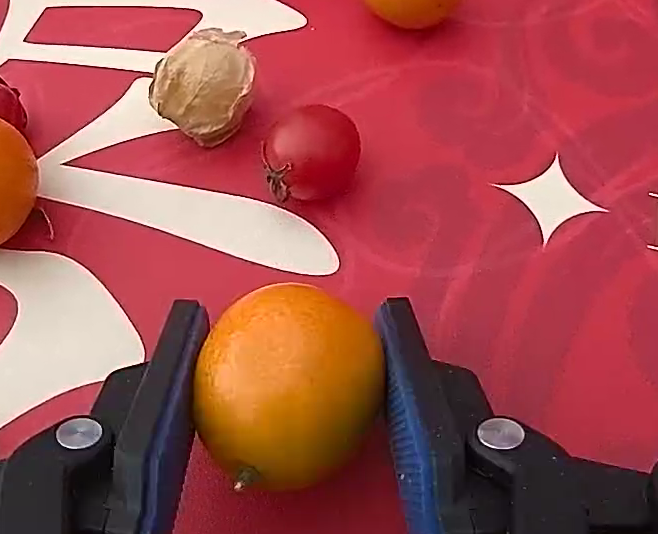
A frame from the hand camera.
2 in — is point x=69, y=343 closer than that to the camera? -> no
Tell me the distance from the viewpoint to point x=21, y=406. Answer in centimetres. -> 13.2
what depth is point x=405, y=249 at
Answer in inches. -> 5.9
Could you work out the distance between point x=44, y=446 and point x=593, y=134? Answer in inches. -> 6.1
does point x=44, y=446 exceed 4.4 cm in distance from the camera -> yes
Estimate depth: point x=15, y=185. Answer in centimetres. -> 14.0
